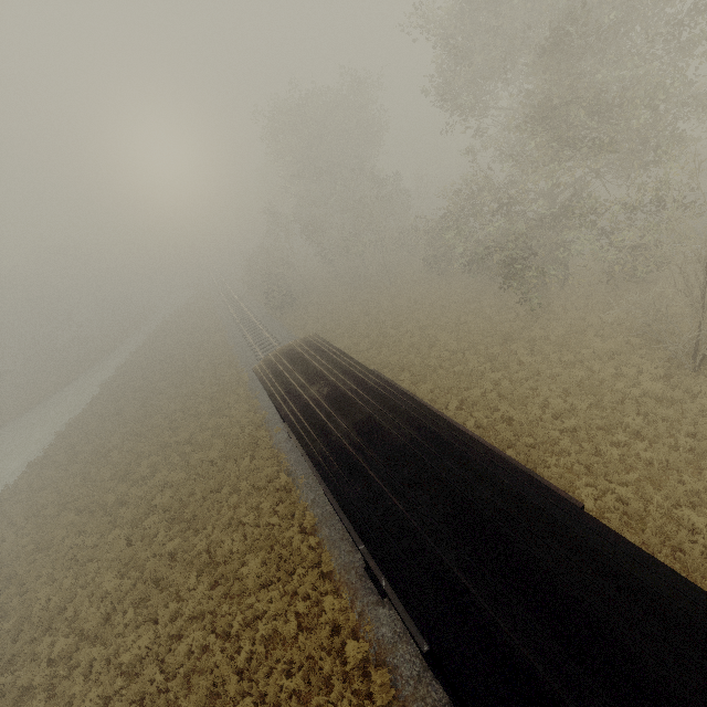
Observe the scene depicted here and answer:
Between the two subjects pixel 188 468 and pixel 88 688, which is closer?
pixel 88 688

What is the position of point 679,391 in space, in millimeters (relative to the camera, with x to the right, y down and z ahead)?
(12531, 1463, 13570)

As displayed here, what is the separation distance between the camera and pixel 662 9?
14359 millimetres

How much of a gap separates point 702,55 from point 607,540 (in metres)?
18.1

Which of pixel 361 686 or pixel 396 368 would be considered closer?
pixel 361 686

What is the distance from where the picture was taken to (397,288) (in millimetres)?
33062

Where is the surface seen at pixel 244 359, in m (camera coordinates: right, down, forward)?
(-9.58, 0.53, 31.11)

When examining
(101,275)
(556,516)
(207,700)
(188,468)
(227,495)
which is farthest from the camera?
(101,275)

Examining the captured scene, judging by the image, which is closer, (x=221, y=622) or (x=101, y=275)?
(x=221, y=622)

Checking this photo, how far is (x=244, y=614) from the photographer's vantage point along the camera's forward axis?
40.8ft

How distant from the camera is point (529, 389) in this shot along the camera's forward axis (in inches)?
664

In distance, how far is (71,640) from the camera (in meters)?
13.3

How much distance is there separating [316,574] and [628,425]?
12.7 meters

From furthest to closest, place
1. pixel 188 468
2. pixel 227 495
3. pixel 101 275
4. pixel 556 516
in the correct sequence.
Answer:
pixel 101 275, pixel 188 468, pixel 227 495, pixel 556 516

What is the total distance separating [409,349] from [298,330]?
13302 millimetres

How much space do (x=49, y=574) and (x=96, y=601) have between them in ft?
15.2

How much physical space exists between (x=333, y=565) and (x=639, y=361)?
15.4m

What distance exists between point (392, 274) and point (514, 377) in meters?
19.6

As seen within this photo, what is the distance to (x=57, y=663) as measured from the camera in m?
13.0

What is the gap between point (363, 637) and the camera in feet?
34.0

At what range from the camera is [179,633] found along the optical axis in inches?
497

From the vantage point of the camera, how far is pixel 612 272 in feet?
63.3
